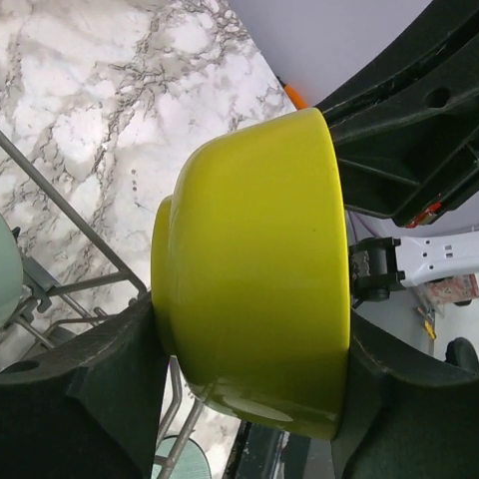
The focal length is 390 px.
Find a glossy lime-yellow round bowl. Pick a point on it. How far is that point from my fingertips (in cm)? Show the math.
Where the fingertips would meet: pixel (244, 294), depth ≈ 14.9 cm
Glossy lime-yellow round bowl: pixel (249, 266), depth ≈ 9.5 cm
Ahead = object depth − fingertip depth = 9.5 − 14.9 = -5.4 cm
Right of the fingertips ≈ 0.4 cm
Down from the fingertips ≈ -1.3 cm
Total distance = √(ahead² + right² + down²) = √((-5.4)² + 0.4² + (-1.3)²) = 5.6 cm
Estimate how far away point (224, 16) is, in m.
0.597
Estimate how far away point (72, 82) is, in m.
0.375
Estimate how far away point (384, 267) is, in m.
0.537
